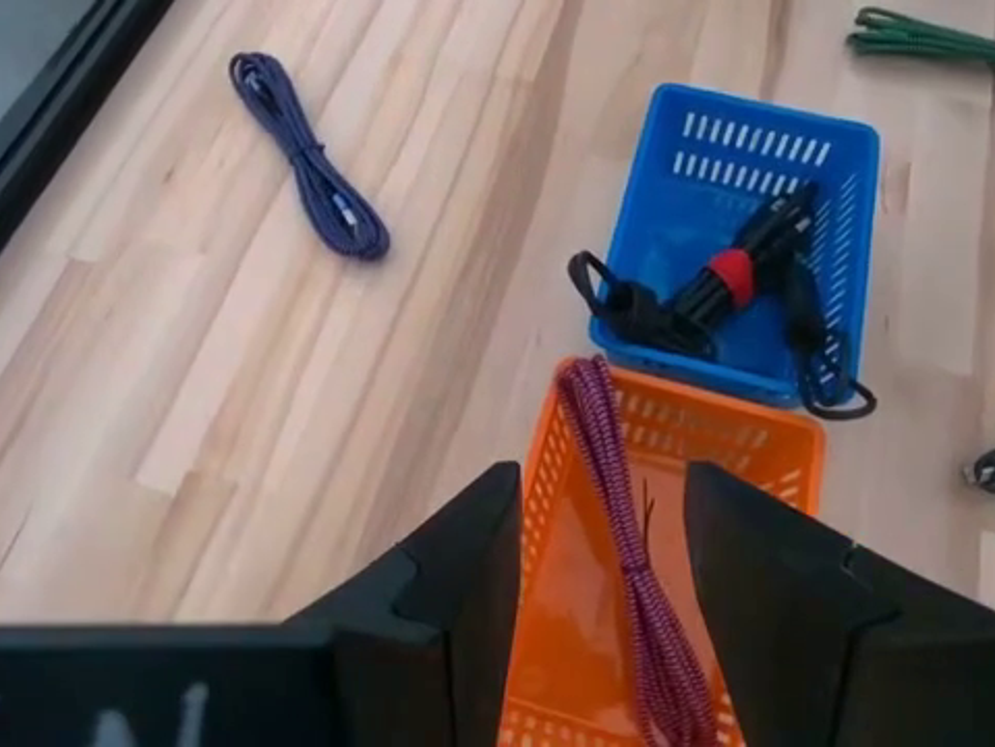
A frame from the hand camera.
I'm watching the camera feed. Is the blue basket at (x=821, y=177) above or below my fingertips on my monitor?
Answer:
In the camera image, the blue basket at (x=821, y=177) is above the fingertips.
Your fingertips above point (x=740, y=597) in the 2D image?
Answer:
Yes.
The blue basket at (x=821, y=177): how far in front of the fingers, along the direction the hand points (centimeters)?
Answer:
I'd say 27.5 cm.
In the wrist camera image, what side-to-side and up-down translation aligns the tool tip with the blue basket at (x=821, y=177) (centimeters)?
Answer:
Shift it 13.6 cm right and 3.5 cm up.
